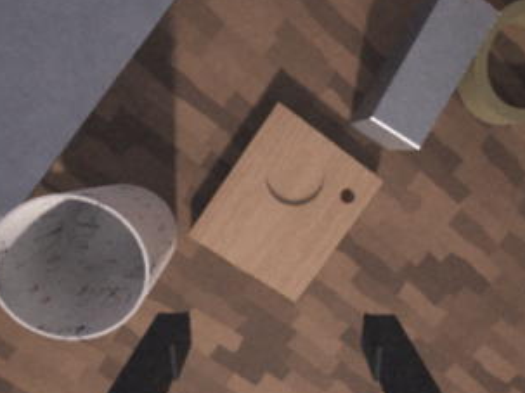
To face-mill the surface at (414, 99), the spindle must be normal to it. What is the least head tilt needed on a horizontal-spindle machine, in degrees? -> 90
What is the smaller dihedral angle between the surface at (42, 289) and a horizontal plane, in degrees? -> 89
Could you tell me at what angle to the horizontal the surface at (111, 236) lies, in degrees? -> 0
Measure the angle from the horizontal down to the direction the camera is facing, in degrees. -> 82
